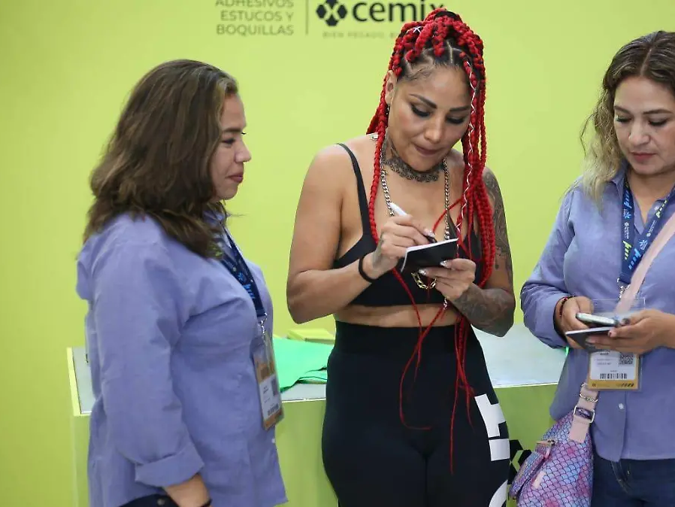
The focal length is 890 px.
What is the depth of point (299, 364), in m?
2.607
